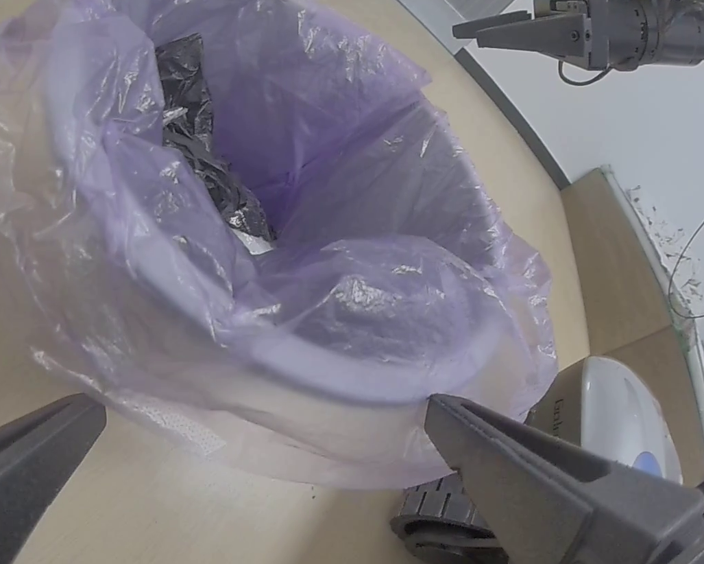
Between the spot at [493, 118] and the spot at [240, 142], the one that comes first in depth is the spot at [240, 142].
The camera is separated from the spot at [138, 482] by 8.7 inches.
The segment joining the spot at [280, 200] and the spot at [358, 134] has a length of 3.1 inches.
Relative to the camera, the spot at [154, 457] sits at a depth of 9.3 inches.
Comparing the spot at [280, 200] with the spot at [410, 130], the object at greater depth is the spot at [280, 200].
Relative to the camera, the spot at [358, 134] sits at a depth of 9.5 inches.
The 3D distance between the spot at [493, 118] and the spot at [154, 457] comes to 79.7 inches.
